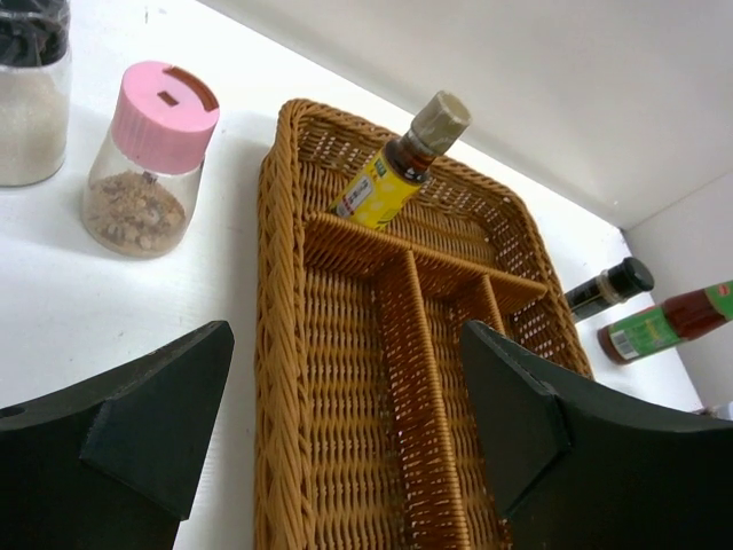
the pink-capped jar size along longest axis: 114 mm.
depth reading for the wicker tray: 290 mm.
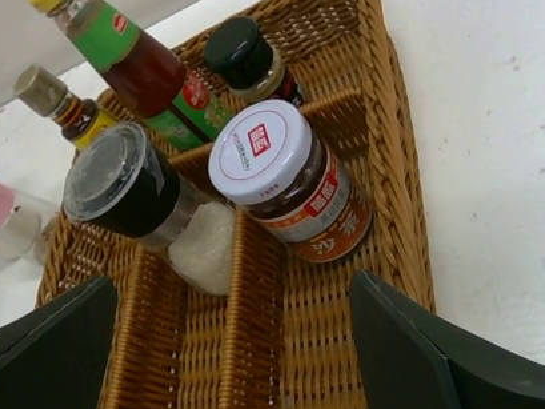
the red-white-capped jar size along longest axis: 105 mm.
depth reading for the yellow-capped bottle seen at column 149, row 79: 356 mm.
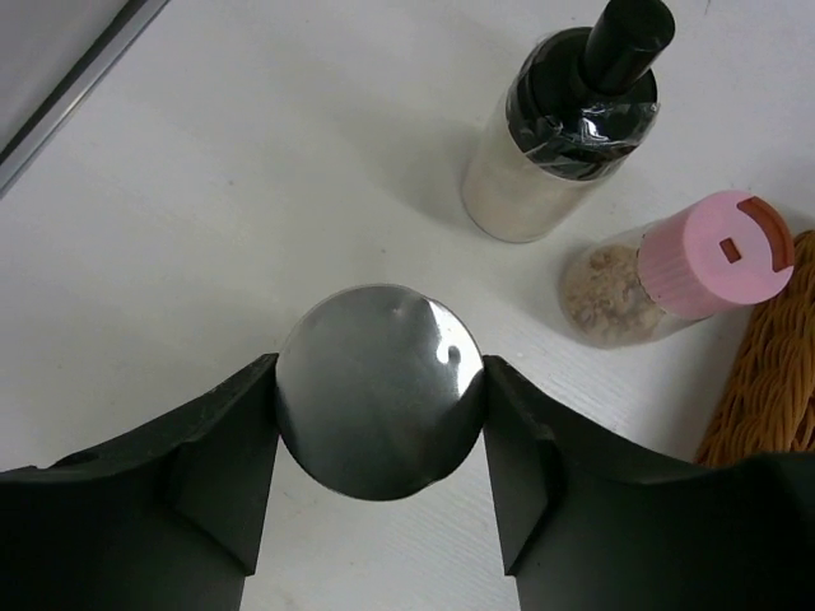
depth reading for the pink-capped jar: 190 mm.
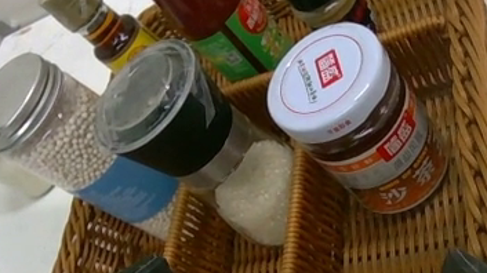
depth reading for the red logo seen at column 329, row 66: 251 mm.
